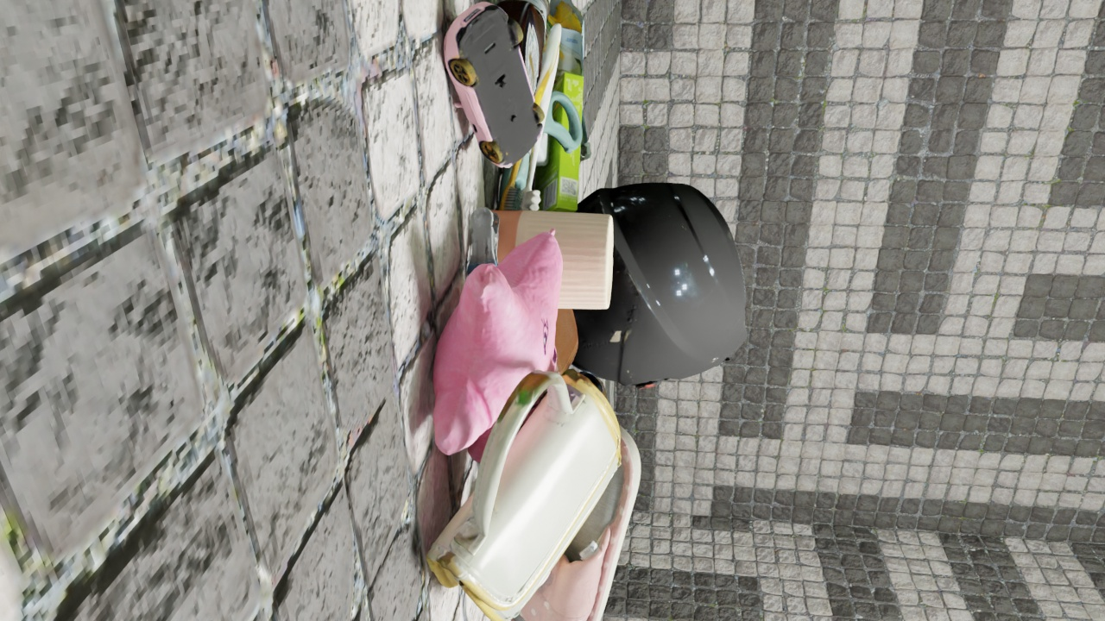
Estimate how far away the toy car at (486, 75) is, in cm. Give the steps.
Edges: (467, 8), (525, 155)
True size across the view ~ 11.0 cm
Size in the image = sqrt((525 - 467)**2 + (155 - 8)**2) = 158 px
Focal length ~ 790 px
Depth = focal length * true size / size in the image = 790 * 11.0 / 158 = 55.0 cm
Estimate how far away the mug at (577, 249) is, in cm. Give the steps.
Edges: (498, 259), (613, 259)
True size across the view ~ 9.7 cm
Size in the image = 613 - 498 = 115 px
Depth = focal length * true size / size in the image = 790 * 9.7 / 115 = 66.6 cm
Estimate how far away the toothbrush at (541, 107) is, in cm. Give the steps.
Edges: (553, 24), (521, 210)
True size across the view ~ 16.8 cm
Size in the image = sqrt((553 - 521)**2 + (210 - 24)**2) = 189 px
Depth = focal length * true size / size in the image = 790 * 16.8 / 189 = 70.2 cm
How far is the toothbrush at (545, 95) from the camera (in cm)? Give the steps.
Edges: (557, 48), (533, 210)
True size across the view ~ 14.8 cm
Size in the image = sqrt((557 - 533)**2 + (210 - 48)**2) = 164 px
Depth = focal length * true size / size in the image = 790 * 14.8 / 164 = 71.3 cm
